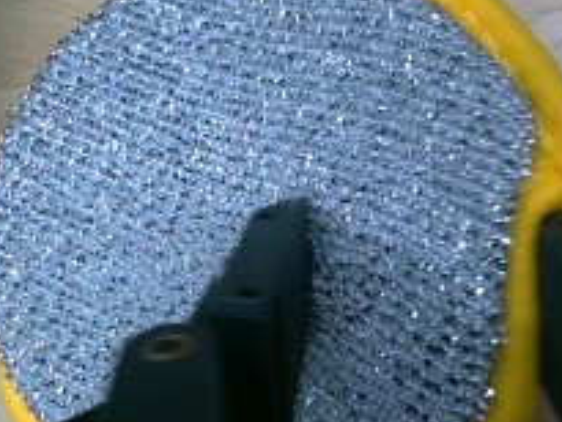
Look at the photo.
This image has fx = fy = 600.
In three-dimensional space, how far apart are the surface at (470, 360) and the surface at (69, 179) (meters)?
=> 0.084 m.
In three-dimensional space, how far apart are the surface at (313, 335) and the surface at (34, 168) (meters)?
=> 0.060 m.
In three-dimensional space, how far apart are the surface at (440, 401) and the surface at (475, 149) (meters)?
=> 0.040 m.
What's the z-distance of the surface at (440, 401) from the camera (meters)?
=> 0.081 m.
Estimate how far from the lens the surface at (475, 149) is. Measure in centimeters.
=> 9.4 cm.
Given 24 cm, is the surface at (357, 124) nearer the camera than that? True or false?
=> True.
